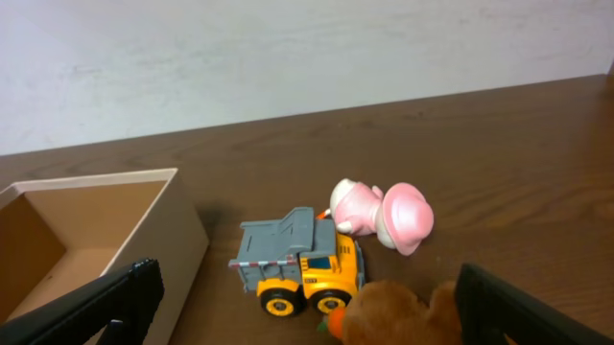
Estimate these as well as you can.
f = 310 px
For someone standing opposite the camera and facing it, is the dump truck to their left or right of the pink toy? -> right
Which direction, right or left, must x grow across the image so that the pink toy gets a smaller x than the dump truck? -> left
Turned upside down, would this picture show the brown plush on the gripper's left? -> yes
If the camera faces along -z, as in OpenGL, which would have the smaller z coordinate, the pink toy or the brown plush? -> the pink toy
